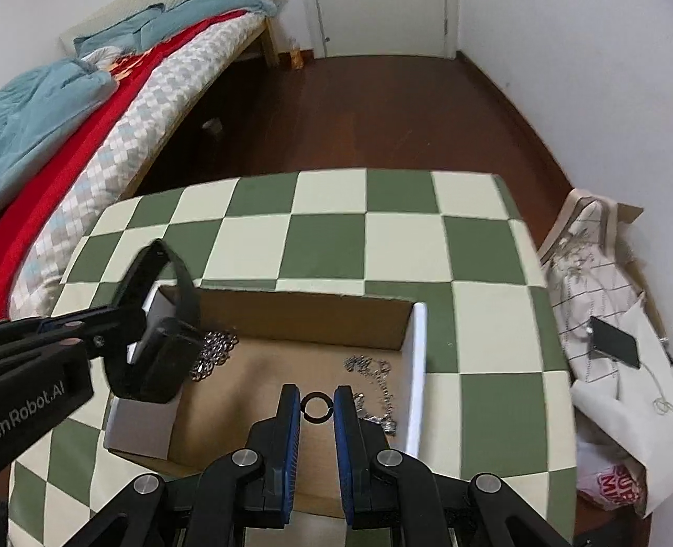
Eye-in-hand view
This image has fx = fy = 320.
How far away does the spot at pixel <253, 540> sit from the point where this was shot? Round it. Reply in plain English. Looking through the camera, the spot at pixel <253, 540> is about 16 cm away.
Say the depth of the spot at pixel <351, 174>. Round it. Reply in plain English. From the viewpoint of this photo, the spot at pixel <351, 174> is 36 cm away.
I'd like to know which is nearer the camera: the spot at pixel <514, 169> or the box near <308, 324>. Reply in plain English. Of the spot at pixel <514, 169> and the box near <308, 324>, the lower depth value goes to the box near <308, 324>.
depth of the spot at pixel <307, 532>
Round it. Reply in plain English. The spot at pixel <307, 532> is at a depth of 17 cm.
What's the camera's distance to the spot at pixel <439, 300>? Round it. Reply in plain English. The spot at pixel <439, 300> is at a depth of 26 cm.
If I'm looking through this camera, how far away is the spot at pixel <307, 466>? Round it. Reply in plain English. Relative to the camera, the spot at pixel <307, 466> sits at a depth of 19 cm.
What's the as-the-crow-flies distance from the spot at pixel <253, 540> to the box near <308, 324>? Round it. Reply in plain English. The Euclidean distance from the spot at pixel <253, 540> to the box near <308, 324> measures 16 cm.
